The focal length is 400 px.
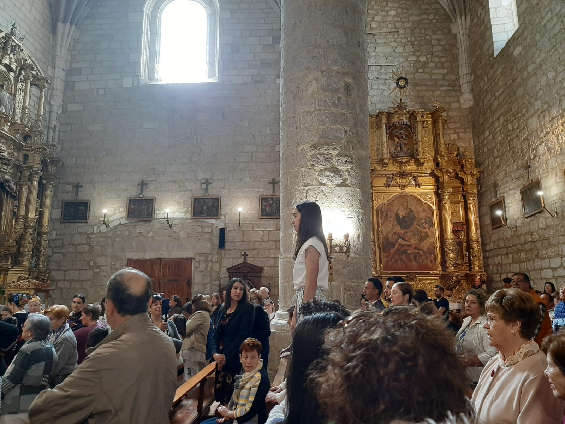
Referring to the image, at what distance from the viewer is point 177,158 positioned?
11953mm

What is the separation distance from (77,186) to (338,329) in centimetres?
1255

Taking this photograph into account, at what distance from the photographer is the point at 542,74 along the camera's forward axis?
8219 mm

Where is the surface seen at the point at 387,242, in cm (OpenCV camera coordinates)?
(282, 81, 1079)

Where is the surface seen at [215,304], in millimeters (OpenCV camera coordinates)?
(-1111, 1519, 6621)

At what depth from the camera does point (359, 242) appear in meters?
4.73

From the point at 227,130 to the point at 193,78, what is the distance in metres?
2.26

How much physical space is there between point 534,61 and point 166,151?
31.5ft

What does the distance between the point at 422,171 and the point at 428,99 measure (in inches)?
104

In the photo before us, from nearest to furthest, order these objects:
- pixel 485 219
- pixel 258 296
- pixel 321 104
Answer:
pixel 321 104, pixel 258 296, pixel 485 219

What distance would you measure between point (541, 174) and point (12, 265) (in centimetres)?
1246

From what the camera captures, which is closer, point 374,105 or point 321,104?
point 321,104

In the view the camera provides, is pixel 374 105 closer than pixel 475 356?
No

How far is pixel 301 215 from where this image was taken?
124 inches

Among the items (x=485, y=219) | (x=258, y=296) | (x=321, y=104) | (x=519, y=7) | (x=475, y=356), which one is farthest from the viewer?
(x=485, y=219)

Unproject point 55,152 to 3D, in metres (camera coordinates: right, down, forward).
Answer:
(-6.82, -1.78, 12.06)

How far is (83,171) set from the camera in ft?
39.3

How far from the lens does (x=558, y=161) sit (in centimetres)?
754

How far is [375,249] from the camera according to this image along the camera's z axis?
10.7 meters

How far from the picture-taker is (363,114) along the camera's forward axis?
16.8 ft

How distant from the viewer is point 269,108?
12148 mm

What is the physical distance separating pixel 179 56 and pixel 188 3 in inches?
72.4

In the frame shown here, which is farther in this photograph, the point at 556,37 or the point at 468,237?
the point at 468,237
